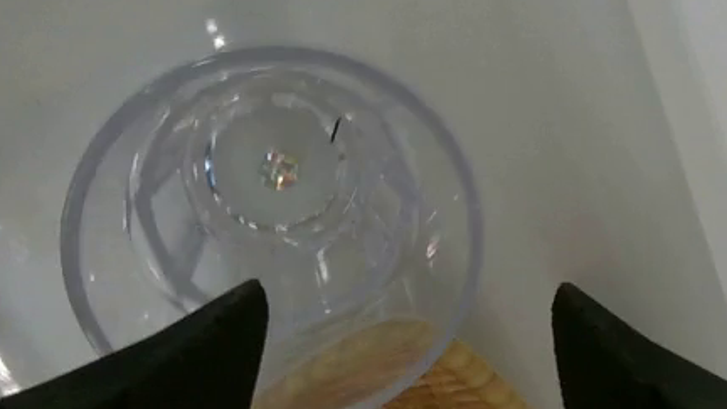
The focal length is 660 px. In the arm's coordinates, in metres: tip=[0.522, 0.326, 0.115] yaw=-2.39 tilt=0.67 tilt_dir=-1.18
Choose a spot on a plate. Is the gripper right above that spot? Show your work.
Plate: pixel (461, 391)
Spot straight below the gripper: (353, 208)
Gap right in the picture ≈ 0.029 m
Gap up in the picture ≈ -0.056 m
Picture right, in the arm's axes = (cos(yaw), sin(yaw)) = (cos(-2.39), sin(-2.39)) = (-0.731, -0.683)
Picture up, in the arm's axes = (-sin(yaw), cos(yaw)) = (0.683, -0.731)
Move = gap right * picture right + gap up * picture up = 0.029 * (-0.731, -0.683) + (-0.056) * (0.683, -0.731) = (-0.059, 0.021) m
New position = tip + move = (0.522, 0.326) + (-0.059, 0.021) = (0.463, 0.347) m
Distance to move = sqrt((-0.059)^2 + 0.021^2) = 0.063 m
Lined up (within 0.02 m)? 0.063 >= 0.02, so no
